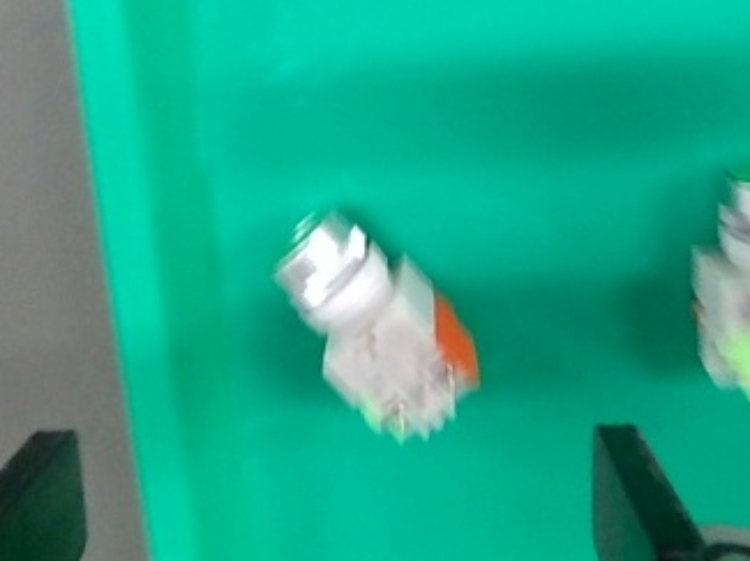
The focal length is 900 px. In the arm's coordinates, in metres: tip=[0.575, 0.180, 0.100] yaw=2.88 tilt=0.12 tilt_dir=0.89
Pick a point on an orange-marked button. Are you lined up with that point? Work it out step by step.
Orange-marked button: at (386, 331)
Spot straight below the gripper: (374, 315)
Offset right in the picture ≈ 0.003 m
Offset up in the picture ≈ -0.004 m
Picture right, in the arm's axes = (cos(yaw), sin(yaw)) = (cos(2.88), sin(2.88)) = (-0.966, 0.259)
Picture up, in the arm's axes = (-sin(yaw), cos(yaw)) = (-0.259, -0.966)
Move = offset right × picture right + offset up × picture up = 0.003 × (-0.966, 0.259) + (-0.004) × (-0.259, -0.966) = (-0.002, 0.005) m
Goal = tip + move = (0.575, 0.180) + (-0.002, 0.005) = (0.573, 0.185) m
Distance to move = √((-0.002)² + 0.005²) = 0.005 m
Lined up (within 0.02 m)? 0.005 < 0.02, so yes
